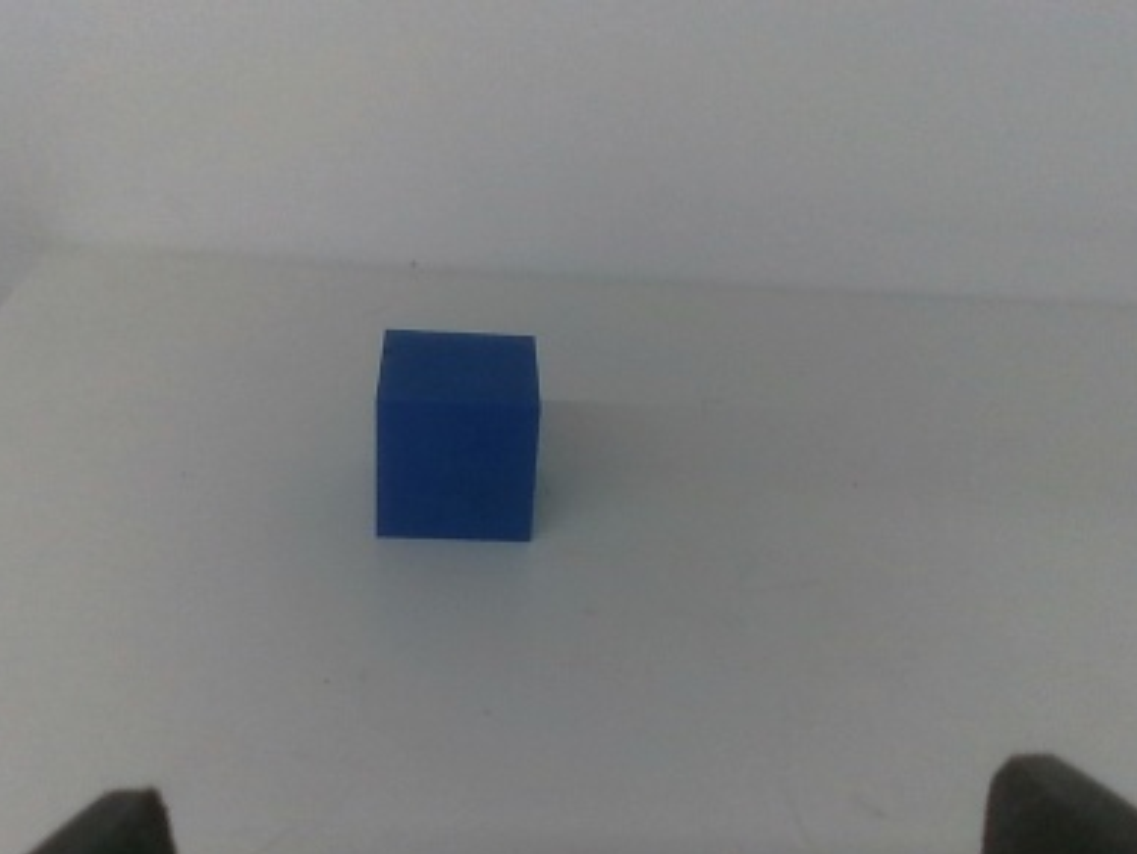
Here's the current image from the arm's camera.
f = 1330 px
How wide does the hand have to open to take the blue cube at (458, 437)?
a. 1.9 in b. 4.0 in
a
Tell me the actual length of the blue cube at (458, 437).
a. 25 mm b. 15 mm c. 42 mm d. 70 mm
d
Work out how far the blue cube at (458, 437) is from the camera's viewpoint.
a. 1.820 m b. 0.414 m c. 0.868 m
b
